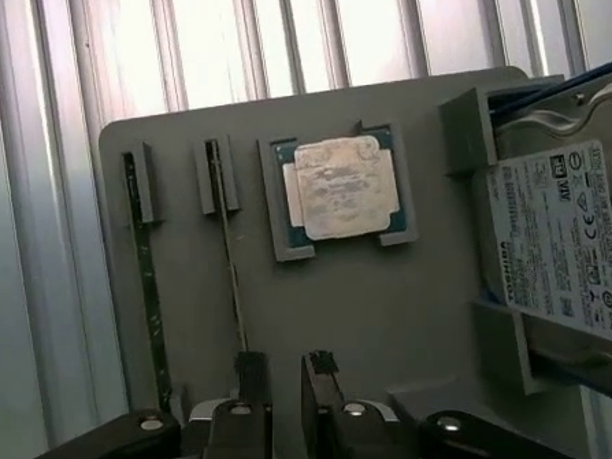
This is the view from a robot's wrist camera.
- With respect to the picture, does the silver chip head down or up to reach the tray at pixel (362, 325)?
= down
- Is the silver chip wider than 0.03 metres across? Write 1 for yes and 0 for no.
= 1
- What horizontal direction, left or right, takes the tray at pixel (362, 325) to the hard drive in this picture?
= right
- If the robot picked up the hard drive, which way would it have to carry it in the image to reach the tray at pixel (362, 325), down or up?
= down
- Getting the silver chip to the hard drive means moving it which way on screen, right or left?
= right
